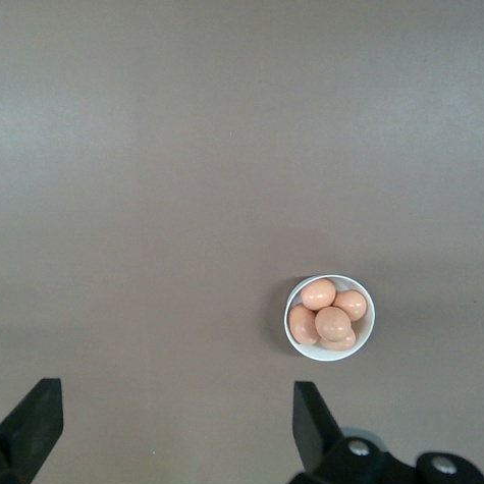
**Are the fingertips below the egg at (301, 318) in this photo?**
Yes.

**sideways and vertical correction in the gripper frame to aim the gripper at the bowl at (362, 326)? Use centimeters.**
22.0 centimetres to the right, 8.9 centimetres down.

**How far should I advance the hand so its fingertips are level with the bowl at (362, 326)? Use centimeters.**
Around 34.9 centimetres.

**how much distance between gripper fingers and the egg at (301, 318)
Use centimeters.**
Around 37.7 centimetres.

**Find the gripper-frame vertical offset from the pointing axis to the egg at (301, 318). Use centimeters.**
7.5 centimetres down.

